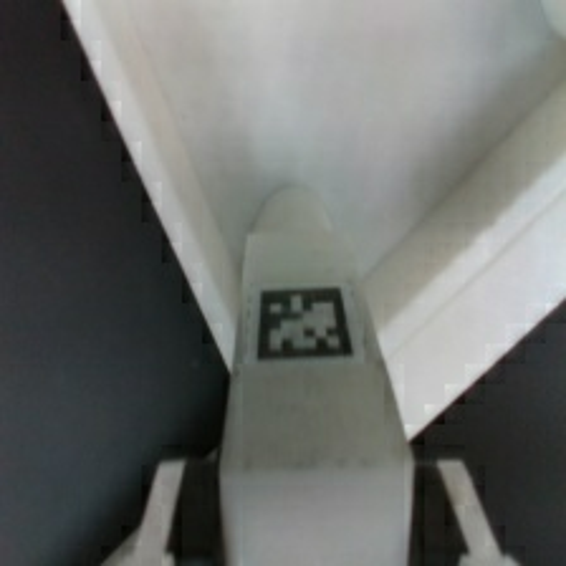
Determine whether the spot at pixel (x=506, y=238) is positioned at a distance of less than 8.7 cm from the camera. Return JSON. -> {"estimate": false}
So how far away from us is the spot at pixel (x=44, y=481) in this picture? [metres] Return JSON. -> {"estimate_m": 0.172}
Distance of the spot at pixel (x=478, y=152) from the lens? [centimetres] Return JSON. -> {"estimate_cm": 14.6}
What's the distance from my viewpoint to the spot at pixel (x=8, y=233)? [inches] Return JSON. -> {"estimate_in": 5.8}
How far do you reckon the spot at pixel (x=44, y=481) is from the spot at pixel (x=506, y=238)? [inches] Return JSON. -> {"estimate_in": 7.4}
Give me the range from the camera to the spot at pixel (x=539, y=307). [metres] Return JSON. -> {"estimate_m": 0.132}
